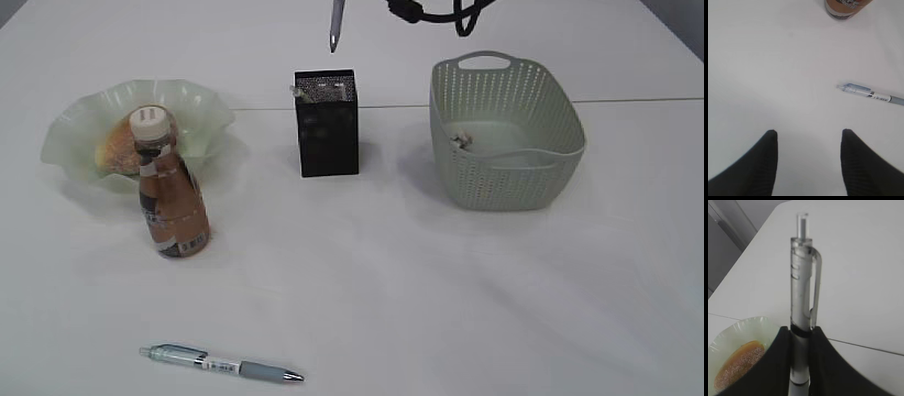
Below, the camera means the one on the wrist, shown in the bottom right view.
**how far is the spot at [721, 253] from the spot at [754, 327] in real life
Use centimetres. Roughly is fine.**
About 93 centimetres.

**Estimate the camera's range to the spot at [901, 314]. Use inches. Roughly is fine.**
It's roughly 14 inches from the lens.

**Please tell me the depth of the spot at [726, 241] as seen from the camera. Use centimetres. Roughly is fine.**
Its depth is about 124 centimetres.

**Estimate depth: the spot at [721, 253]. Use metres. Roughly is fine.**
It's 1.21 metres away.

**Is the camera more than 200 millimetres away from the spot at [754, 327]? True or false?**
True

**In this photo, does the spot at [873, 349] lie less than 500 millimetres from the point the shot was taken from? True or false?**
True

